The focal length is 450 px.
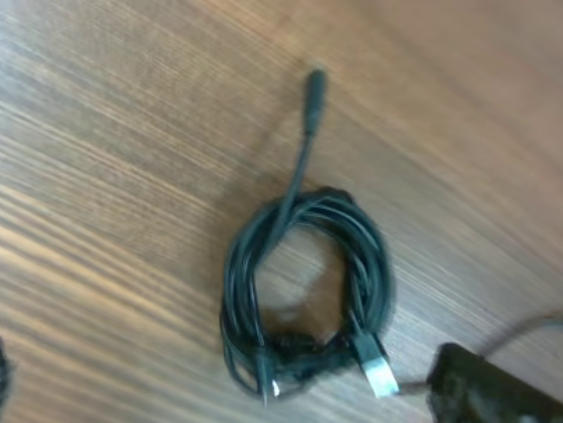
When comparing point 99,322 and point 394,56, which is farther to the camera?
point 394,56

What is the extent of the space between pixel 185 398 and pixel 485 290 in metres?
0.20

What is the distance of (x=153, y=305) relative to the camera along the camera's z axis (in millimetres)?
210

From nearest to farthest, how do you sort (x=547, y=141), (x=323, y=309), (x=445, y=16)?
(x=323, y=309) → (x=445, y=16) → (x=547, y=141)

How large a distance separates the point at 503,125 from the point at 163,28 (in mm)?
221

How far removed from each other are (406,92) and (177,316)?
0.587 feet

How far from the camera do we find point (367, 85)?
25.7 centimetres

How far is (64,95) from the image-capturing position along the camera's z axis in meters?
0.19

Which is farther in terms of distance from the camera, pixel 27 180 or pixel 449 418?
pixel 27 180

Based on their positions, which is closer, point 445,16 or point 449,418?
point 449,418

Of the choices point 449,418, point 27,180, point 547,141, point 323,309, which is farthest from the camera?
point 547,141

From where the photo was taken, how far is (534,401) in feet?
0.24

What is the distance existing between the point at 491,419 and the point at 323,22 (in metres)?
0.21

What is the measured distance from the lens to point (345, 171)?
9.97 inches

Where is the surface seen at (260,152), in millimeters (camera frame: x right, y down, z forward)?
(-11, -30, 231)

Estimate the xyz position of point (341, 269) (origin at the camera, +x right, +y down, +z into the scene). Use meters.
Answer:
(0.032, 0.032, 0.255)

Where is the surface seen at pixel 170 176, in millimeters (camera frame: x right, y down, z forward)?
(-53, -17, 211)

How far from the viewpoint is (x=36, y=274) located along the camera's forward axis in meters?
0.19

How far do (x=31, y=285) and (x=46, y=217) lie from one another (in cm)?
3.1

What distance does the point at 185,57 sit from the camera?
0.693 ft

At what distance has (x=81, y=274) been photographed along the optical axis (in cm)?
19.5

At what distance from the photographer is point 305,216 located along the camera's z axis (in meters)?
0.23

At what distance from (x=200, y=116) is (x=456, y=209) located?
168 millimetres
